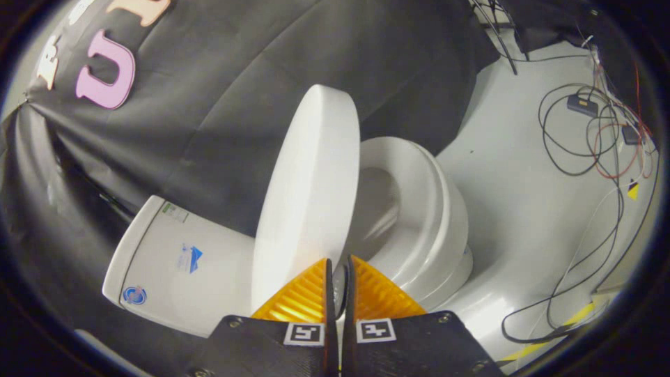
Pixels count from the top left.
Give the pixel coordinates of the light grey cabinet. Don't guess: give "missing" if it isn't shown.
missing
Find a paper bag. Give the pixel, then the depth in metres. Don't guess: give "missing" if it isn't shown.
missing
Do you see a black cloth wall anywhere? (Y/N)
Y
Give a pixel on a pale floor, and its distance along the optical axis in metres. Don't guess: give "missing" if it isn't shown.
[525, 208], 0.419 m
